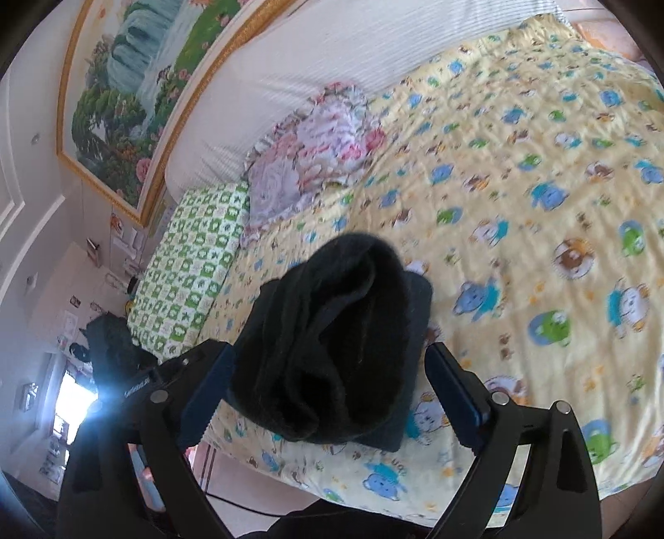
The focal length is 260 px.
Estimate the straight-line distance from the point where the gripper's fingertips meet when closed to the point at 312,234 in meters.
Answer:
0.316

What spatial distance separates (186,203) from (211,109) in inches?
12.80

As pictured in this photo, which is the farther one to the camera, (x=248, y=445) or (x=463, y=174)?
(x=248, y=445)

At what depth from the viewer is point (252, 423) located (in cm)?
27.8

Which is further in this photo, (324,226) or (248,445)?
(324,226)

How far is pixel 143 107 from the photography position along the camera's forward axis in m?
0.706

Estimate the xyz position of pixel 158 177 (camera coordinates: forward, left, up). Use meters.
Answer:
(1.038, 0.890, 0.500)

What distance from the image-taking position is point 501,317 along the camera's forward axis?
12.9cm

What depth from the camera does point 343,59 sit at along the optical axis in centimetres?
43.8

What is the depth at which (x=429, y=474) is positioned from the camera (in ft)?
0.346

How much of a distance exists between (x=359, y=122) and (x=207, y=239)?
504 millimetres

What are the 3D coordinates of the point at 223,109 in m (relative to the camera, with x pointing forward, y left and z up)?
(0.566, 0.303, 0.467)

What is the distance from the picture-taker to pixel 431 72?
37.3cm

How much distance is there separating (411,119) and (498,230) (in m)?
0.308

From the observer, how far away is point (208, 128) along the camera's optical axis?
2.031ft

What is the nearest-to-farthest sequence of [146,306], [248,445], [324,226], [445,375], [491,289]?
[445,375] → [491,289] → [248,445] → [324,226] → [146,306]

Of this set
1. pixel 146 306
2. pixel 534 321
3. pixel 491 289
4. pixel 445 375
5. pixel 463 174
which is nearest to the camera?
pixel 445 375

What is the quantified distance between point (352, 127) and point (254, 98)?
0.299 m

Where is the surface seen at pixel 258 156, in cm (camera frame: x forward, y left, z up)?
(67.4, 21.1, 34.6)

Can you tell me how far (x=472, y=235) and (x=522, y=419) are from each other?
0.157m

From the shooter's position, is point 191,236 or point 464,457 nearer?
point 464,457

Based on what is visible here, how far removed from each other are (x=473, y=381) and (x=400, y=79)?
0.604m

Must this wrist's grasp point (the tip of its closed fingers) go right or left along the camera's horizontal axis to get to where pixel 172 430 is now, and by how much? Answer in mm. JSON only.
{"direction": "left", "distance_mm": 47}

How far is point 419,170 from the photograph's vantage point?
288mm

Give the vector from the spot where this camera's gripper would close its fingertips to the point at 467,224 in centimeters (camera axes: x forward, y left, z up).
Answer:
(6.0, -11.4, 7.8)

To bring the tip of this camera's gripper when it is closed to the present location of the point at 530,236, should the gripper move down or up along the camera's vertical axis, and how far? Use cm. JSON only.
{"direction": "up", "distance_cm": 6.3}

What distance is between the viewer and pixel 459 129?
26.4 cm
